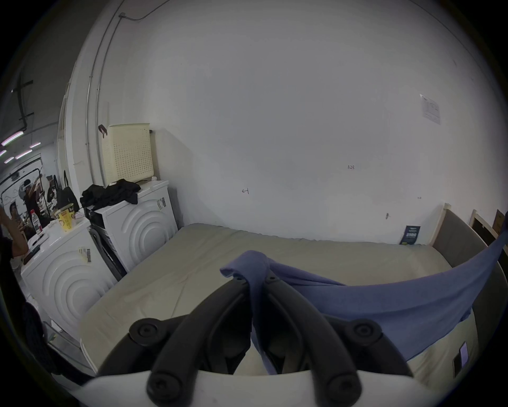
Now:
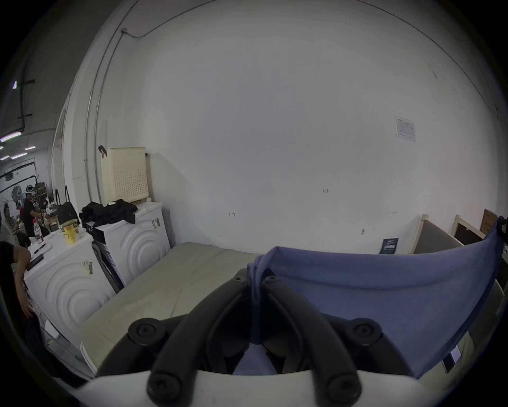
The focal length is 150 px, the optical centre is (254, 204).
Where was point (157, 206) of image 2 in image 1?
[163, 184]
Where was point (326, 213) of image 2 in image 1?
[350, 193]
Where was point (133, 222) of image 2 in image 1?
[135, 202]
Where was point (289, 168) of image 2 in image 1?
[311, 140]
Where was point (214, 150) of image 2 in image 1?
[225, 120]
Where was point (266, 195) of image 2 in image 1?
[284, 170]
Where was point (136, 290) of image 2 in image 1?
[138, 278]
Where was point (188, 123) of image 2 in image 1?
[196, 93]
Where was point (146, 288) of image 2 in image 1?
[149, 275]
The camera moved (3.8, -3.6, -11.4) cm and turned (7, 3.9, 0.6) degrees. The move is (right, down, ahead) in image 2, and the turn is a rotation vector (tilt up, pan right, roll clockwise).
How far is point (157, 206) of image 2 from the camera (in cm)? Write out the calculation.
Match in image 1: (163, 184)
Lens distortion: too large to triangulate
Estimated depth ≈ 106.3 cm
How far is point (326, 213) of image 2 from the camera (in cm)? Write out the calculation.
Match in image 1: (350, 193)
Lens distortion: too large to triangulate
Estimated depth ≈ 93.9 cm
